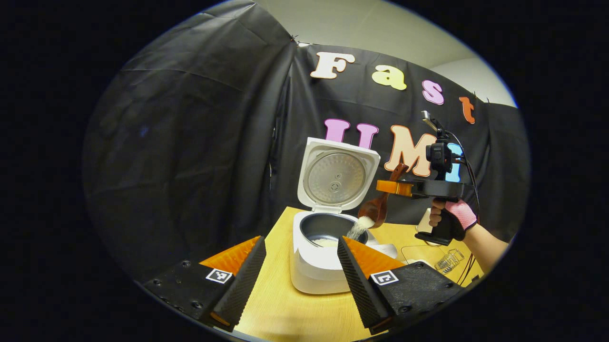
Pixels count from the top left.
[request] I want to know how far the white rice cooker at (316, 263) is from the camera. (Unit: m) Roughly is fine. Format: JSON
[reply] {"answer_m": 0.21}
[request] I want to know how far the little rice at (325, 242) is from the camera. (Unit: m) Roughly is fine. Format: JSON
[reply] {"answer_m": 0.46}
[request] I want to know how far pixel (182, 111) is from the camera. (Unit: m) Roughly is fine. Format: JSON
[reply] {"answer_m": 0.31}
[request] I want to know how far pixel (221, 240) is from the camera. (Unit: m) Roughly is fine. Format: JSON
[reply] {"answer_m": 0.61}
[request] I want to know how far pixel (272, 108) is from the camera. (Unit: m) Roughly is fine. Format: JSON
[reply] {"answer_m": 0.74}
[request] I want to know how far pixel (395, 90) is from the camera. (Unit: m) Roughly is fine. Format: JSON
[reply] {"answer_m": 0.69}
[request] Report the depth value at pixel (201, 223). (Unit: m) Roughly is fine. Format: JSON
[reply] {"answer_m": 0.48}
